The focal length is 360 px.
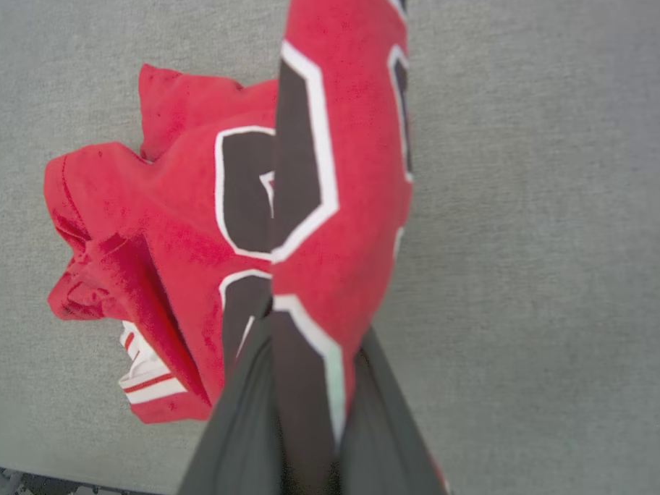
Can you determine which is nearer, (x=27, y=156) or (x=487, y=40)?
(x=487, y=40)

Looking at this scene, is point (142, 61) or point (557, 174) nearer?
point (557, 174)

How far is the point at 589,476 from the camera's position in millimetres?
175

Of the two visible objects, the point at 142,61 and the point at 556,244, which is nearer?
the point at 556,244

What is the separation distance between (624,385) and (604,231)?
0.074 meters

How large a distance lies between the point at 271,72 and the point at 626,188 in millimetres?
194

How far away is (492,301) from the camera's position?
0.182 meters

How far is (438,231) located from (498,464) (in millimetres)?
121

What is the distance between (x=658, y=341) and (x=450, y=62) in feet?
0.559

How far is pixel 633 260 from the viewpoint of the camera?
17.5cm

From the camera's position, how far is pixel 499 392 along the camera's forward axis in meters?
0.182

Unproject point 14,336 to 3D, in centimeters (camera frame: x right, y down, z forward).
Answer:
(-21.5, 6.1, 22.1)

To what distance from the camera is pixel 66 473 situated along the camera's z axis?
22.0cm

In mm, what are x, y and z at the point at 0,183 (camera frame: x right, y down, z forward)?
(-230, -45, 224)

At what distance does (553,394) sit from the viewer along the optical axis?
0.178 meters

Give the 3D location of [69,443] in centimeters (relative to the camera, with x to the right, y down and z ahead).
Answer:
(-17.4, 13.2, 21.9)

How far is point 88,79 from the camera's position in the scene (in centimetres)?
22.0

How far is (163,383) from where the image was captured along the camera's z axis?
187mm

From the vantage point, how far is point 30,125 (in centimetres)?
22.4

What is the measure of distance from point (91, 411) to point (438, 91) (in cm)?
28.5

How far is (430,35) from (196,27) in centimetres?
14.1
